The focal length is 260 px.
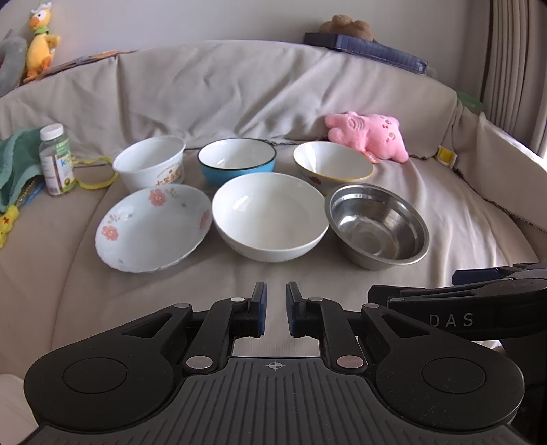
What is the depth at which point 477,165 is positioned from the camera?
2.008 ft

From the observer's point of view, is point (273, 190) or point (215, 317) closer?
point (215, 317)

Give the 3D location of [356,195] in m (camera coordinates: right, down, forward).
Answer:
(0.138, -0.051, 0.414)

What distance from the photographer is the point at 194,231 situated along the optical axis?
372mm

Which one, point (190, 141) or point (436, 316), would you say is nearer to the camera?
point (436, 316)

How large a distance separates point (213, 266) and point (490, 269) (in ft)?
1.068

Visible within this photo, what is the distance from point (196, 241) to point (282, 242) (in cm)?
12.4

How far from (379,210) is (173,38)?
804 mm

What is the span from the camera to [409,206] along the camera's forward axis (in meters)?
0.393

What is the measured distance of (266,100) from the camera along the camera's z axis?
607 millimetres

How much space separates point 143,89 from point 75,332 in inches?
22.37

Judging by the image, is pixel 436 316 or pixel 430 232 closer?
pixel 436 316

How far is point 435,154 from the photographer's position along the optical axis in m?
0.765

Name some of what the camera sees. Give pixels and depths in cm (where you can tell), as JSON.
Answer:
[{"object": "flowered dish", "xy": [154, 228], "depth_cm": 37.9}, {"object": "large white bowl", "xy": [268, 215], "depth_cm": 39.2}, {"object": "cloth-covered sofa", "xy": [239, 88], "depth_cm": 57.8}, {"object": "blue bowl", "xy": [236, 160], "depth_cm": 48.5}, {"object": "bottle", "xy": [55, 159]}, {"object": "printed white tub", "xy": [149, 164]}]

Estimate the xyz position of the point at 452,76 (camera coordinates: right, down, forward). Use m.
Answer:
(0.867, -0.724, 0.853)

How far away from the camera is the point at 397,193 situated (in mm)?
512

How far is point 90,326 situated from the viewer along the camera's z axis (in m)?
0.249

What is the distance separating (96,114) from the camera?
0.522 metres
